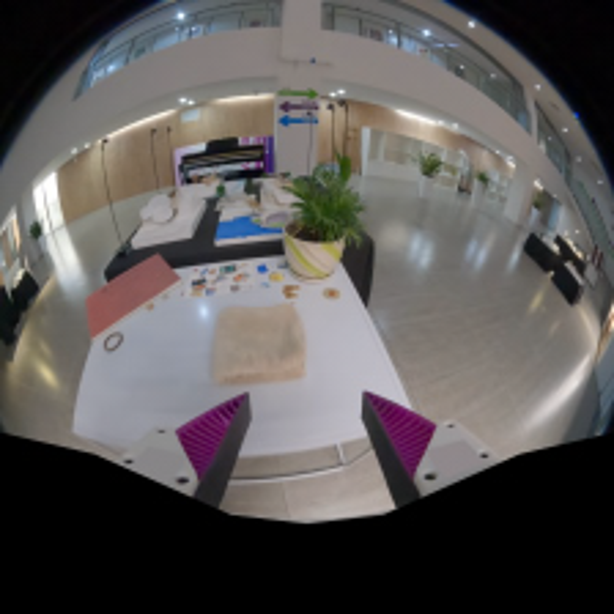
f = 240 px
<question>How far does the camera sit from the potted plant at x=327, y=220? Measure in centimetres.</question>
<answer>about 53.4 centimetres</answer>
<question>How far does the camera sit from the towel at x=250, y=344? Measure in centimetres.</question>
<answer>about 51.4 centimetres</answer>
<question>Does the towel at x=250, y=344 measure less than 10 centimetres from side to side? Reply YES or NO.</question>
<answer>NO</answer>
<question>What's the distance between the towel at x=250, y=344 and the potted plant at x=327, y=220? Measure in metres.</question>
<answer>about 0.331 metres</answer>
